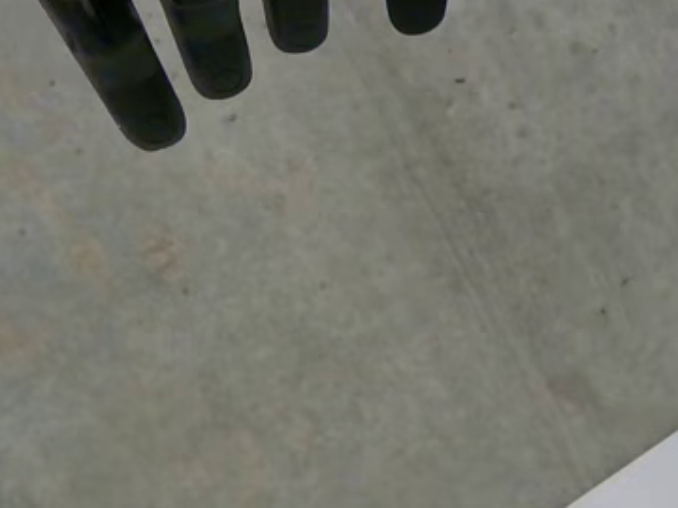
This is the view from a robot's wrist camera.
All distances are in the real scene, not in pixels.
How far off is the point at [381, 292] from the point at [147, 416]? A rough figure will do.
Answer:
About 238 mm, straight-line.
How far back from the lens is the point at [260, 373]? A rough figure will do.
Answer:
689 mm.
Let me know the depth of the point at [381, 292]. A rough figure will do.
Answer:
About 705 mm.
Range to the point at [432, 375]? A rough figure will do.
Answer:
Looks like 708 mm.
